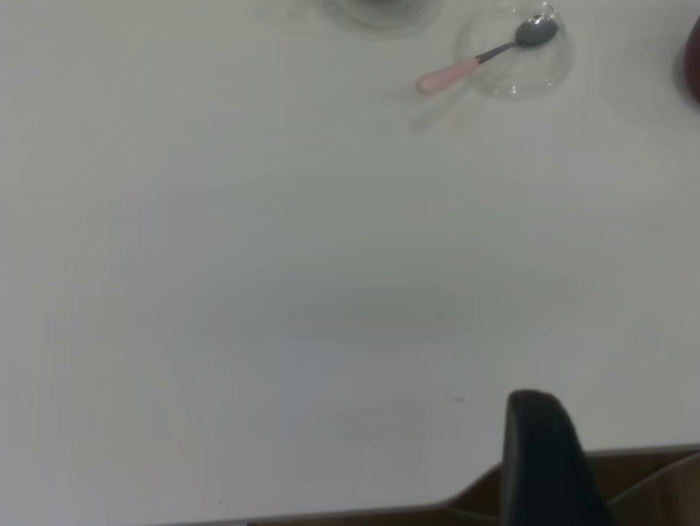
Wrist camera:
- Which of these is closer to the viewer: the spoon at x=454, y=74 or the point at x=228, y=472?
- The nearer one is the point at x=228, y=472.
